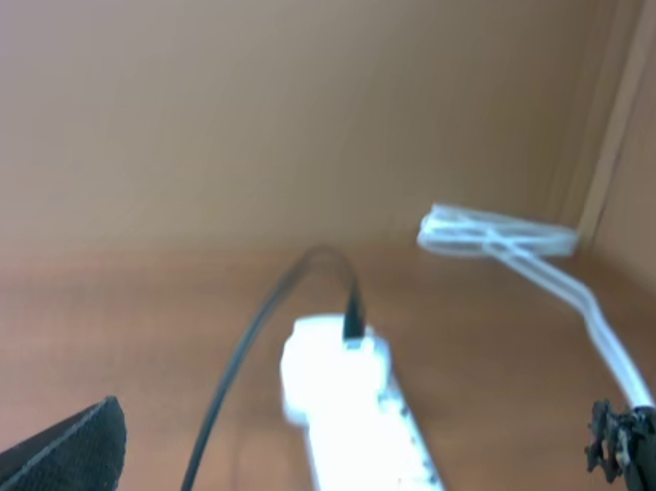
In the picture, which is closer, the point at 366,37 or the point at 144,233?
the point at 366,37

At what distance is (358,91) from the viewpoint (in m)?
0.580

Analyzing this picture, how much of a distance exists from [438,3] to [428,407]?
0.428 m

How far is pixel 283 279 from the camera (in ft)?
1.750

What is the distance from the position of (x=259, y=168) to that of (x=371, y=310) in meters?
0.217

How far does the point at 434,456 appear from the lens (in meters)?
0.330

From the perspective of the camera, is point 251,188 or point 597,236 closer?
point 251,188

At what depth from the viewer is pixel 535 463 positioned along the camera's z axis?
32.7 cm

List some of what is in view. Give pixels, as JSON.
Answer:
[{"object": "black cable", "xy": [224, 388]}]

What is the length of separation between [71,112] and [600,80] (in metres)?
0.614

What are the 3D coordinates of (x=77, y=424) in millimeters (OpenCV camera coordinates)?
(-39, 28, 84)

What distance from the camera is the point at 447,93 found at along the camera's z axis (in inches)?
23.70

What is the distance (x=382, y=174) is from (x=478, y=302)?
20.4 centimetres

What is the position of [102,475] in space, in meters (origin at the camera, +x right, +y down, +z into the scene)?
(-0.038, 0.039, 0.091)

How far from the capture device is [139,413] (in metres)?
0.360

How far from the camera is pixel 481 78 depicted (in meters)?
0.602

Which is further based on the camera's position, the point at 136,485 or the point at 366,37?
the point at 366,37

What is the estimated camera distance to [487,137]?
63.6 centimetres
